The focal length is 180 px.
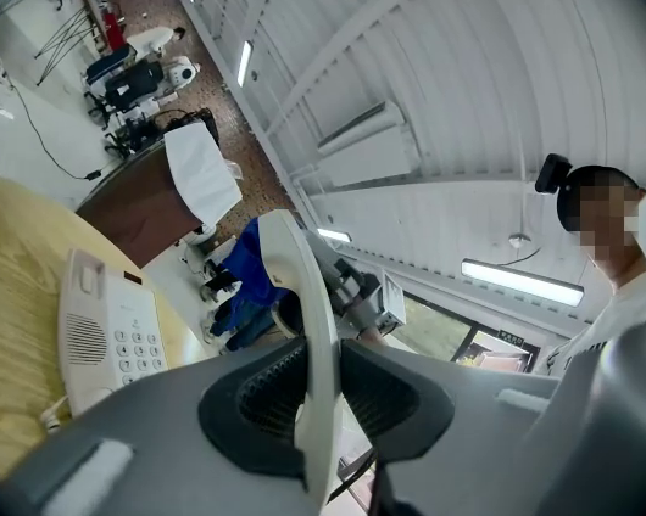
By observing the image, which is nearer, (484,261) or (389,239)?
(484,261)

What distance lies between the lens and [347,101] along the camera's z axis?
6.266 ft

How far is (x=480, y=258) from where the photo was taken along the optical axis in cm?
186.4

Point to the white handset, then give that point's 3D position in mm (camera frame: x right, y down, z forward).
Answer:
(321, 354), at (-1, 56, 100)

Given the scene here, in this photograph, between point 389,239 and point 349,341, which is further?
point 389,239

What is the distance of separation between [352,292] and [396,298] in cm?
8.0

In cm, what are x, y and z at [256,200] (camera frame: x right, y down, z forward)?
(-152.8, -133.0, 396.0)

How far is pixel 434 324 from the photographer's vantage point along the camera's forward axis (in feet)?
8.265

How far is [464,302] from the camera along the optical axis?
2.158 metres

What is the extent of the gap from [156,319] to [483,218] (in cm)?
243.7

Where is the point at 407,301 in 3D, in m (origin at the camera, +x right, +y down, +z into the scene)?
(1.512, 0.781, 3.087)

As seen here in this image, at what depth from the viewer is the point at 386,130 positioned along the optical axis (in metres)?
1.540

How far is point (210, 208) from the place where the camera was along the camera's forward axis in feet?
2.465

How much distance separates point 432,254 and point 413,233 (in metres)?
0.433

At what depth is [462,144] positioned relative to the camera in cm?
128.4

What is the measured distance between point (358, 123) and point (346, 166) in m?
0.662

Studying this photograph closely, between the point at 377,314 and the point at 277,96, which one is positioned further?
the point at 277,96

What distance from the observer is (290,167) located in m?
4.158
